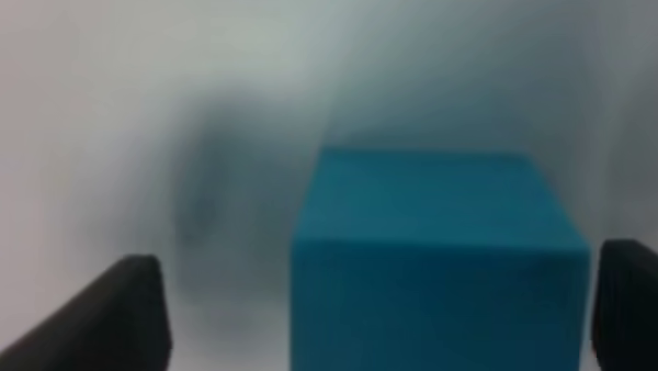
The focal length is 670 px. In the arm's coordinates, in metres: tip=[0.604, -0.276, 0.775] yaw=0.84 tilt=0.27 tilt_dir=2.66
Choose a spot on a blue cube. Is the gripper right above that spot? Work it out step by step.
Blue cube: pixel (439, 265)
Spot straight below the gripper: (367, 279)
Error right in the image ≈ 0.011 m
Error up in the image ≈ 0.011 m
Image right, in the arm's axes = (cos(yaw), sin(yaw)) = (cos(0.84), sin(0.84)) = (0.667, 0.745)
Image up, in the arm's axes = (-sin(yaw), cos(yaw)) = (-0.745, 0.667)
Move = error right × image right + error up × image up = 0.011 × (0.667, 0.745) + 0.011 × (-0.745, 0.667) = (-0.001, 0.016) m
Target = tip + move = (0.604, -0.276) + (-0.001, 0.016) = (0.603, -0.260) m
Length of the move = √((-0.001)² + 0.016²) = 0.016 m
Lined up (within 0.02 m)? 0.016 < 0.02, so yes
